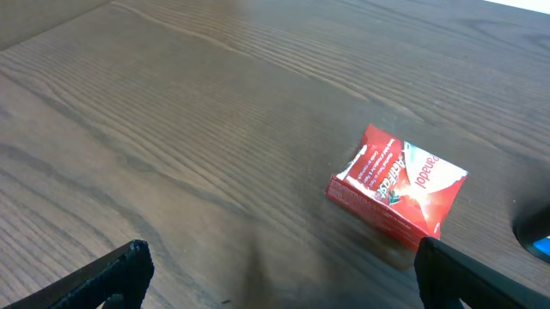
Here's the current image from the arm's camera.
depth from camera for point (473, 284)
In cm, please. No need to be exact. Roughly 7 centimeters.
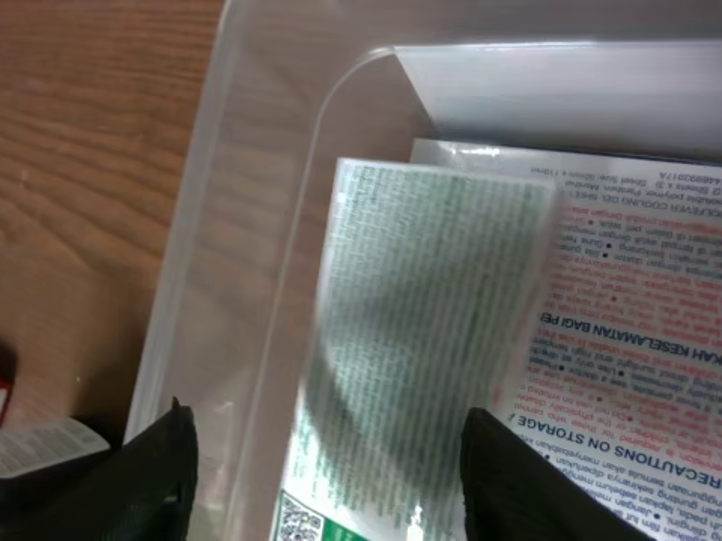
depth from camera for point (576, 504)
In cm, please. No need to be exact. Roughly 6 centimeters.
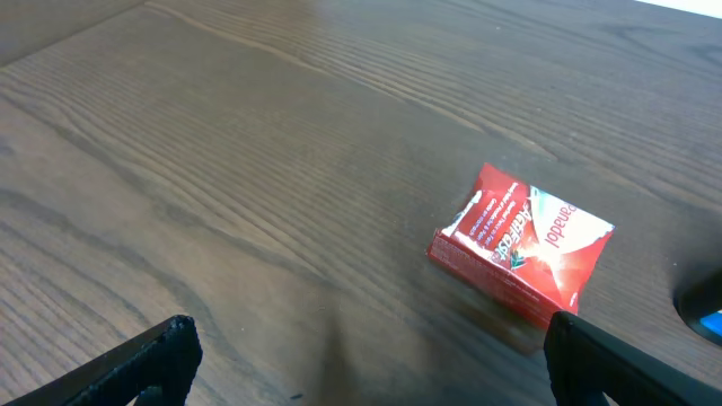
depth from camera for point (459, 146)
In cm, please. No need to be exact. Roughly 30 centimeters.
